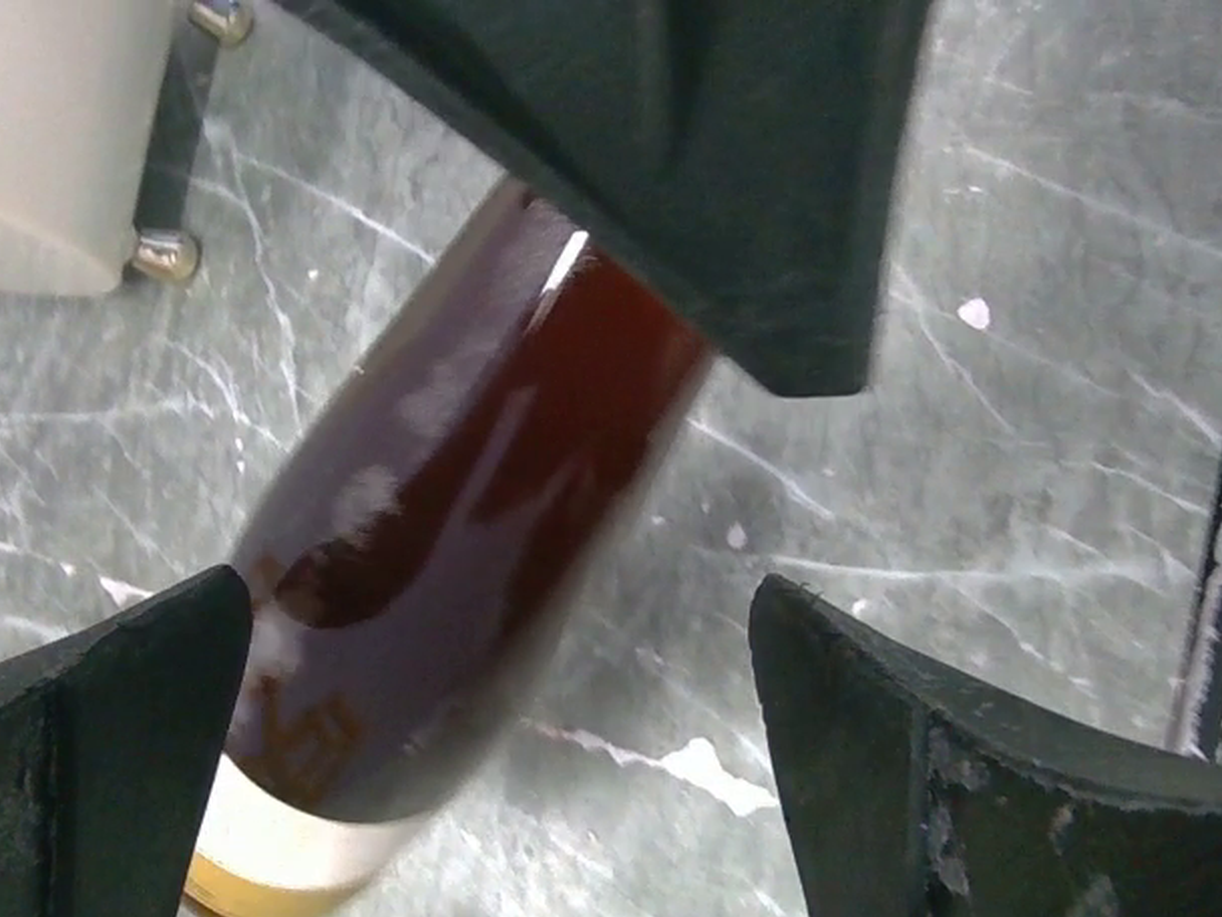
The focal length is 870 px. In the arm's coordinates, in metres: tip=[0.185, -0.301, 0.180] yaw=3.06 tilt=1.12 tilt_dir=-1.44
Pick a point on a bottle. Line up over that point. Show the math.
Bottle: pixel (473, 463)
Spot straight below the gripper: (496, 590)
Gap right in the image ~ 0.007 m, after correcting for the viewing angle (in raw pixels, the point is left of the landing spot)
Gap up in the image ~ 0.017 m
Image right, in the arm's axes = (cos(yaw), sin(yaw)) = (cos(3.06), sin(3.06)) = (-0.997, 0.082)
Image up, in the arm's axes = (-sin(yaw), cos(yaw)) = (-0.082, -0.997)
Move = gap right * image right + gap up * image up = 0.007 * (-0.997, 0.082) + 0.017 * (-0.082, -0.997) = (-0.008, -0.016) m
Goal = tip + move = (0.185, -0.301) + (-0.008, -0.016) = (0.177, -0.317) m
Length of the move = sqrt((-0.008)**2 + (-0.016)**2) = 0.018 m
Already lined up (within 0.02 m)? 0.018 < 0.02, so yes
